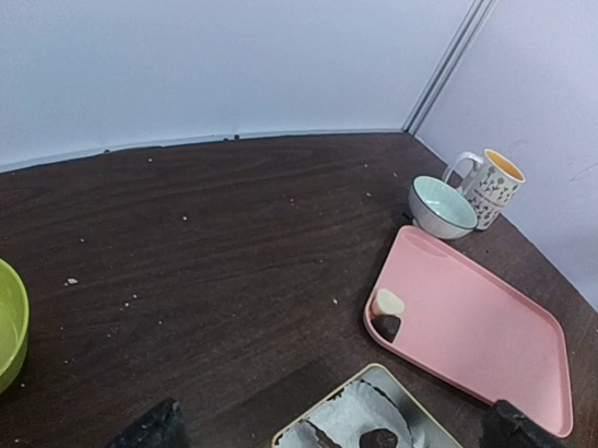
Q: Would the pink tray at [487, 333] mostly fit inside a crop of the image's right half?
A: yes
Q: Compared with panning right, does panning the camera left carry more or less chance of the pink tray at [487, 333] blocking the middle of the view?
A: less
